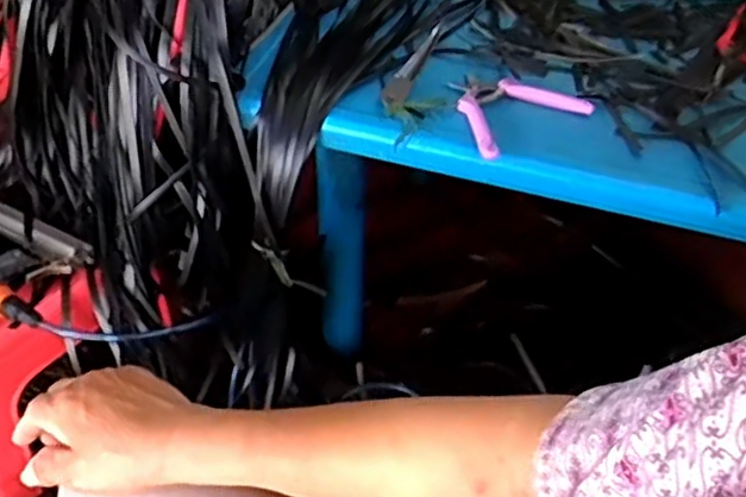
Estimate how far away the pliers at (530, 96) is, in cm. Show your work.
Edge pixels: (478, 153), (590, 101)
Physical span across the view ≈ 12.6 cm
Apparent span = sqrt((590 - 478)^2 + (153 - 101)^2) = 123 px
Focal length ≈ 740 px
Distance = focal length * physical span / apparent span = 740 * 12.6 / 123 = 75.8 cm
